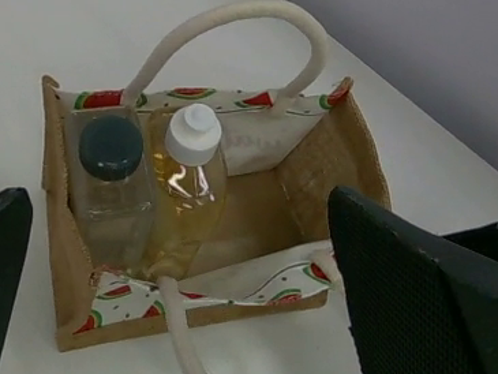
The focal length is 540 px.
Side offset from my fingertips to the dark cap at (111, 141)? A rough figure will do.
3 cm to the left.
find the forward offset of the dark cap at (111, 141) from the fingertips along the tool axis
A rough figure will do.
10 cm.
In 3D, how far are the fingertips from the white-capped amber bottle at (188, 168)? A rough figure will do.
17 cm.
